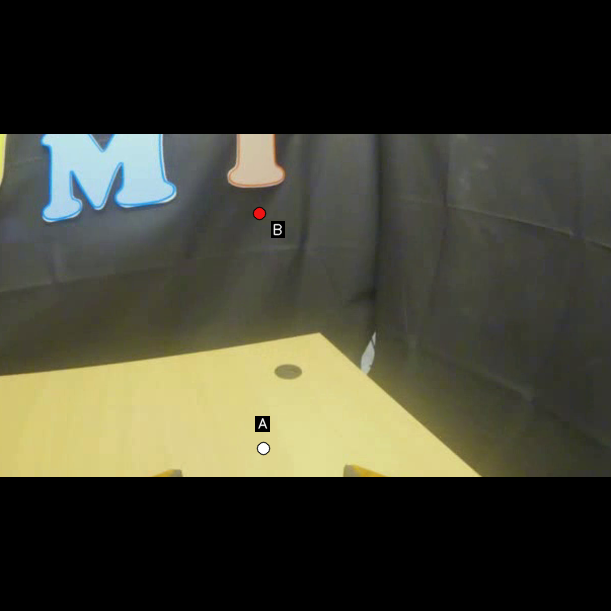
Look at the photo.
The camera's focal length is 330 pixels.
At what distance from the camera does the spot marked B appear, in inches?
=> about 30.8 inches
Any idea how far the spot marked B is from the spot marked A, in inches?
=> about 24.3 inches
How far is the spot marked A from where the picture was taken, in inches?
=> about 16.3 inches
